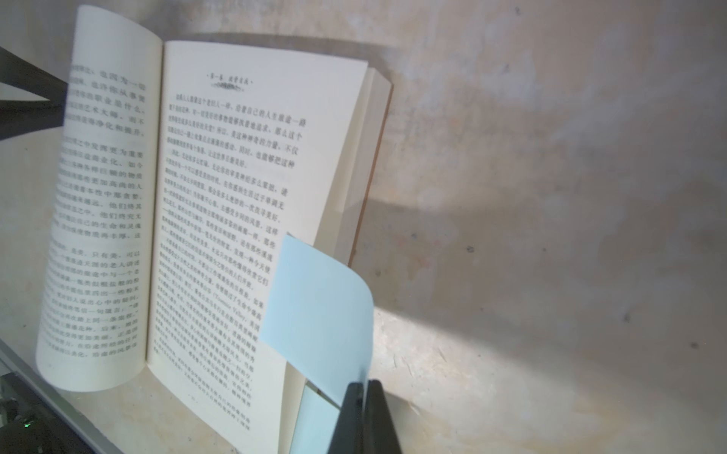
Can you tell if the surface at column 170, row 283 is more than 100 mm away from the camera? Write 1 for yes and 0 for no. 1
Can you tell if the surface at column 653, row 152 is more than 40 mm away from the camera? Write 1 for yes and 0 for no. 1
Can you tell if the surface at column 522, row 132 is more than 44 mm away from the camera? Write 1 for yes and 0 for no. 1
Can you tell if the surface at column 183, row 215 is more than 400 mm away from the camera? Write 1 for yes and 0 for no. 0
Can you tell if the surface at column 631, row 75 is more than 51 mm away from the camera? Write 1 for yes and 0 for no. 1
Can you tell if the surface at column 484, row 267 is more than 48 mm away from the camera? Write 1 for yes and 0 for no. 1
